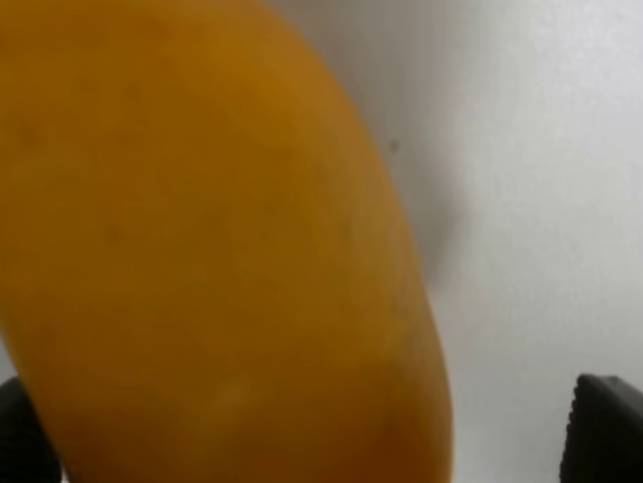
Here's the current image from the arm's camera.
Of the spot at pixel (499, 391) and the spot at pixel (601, 421), the one in front from the camera's view is the spot at pixel (601, 421).
The additional distance from the camera to the spot at pixel (480, 39), beyond the spot at pixel (64, 456), is 29 millimetres.
Of the spot at pixel (510, 449) and the spot at pixel (451, 289), the camera is closer to the spot at pixel (451, 289).
As far as I can tell, the spot at pixel (599, 461) is 102 millimetres from the camera.
